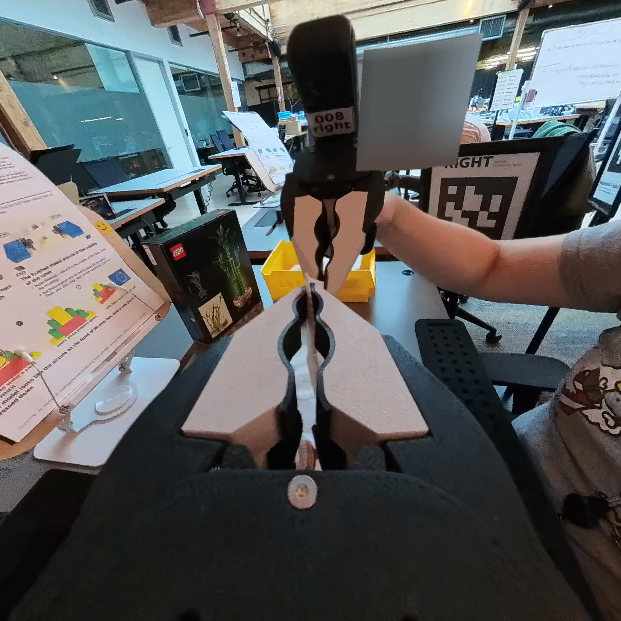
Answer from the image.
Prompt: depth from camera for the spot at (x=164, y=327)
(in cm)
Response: 69.4cm

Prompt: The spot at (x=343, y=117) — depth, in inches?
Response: 8.4in

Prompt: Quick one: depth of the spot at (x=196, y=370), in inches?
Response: 3.2in

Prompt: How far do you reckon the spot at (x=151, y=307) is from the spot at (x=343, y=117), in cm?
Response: 45.1cm

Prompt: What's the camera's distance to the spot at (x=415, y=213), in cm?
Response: 32.9cm

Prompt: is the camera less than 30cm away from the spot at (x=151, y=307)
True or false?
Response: false

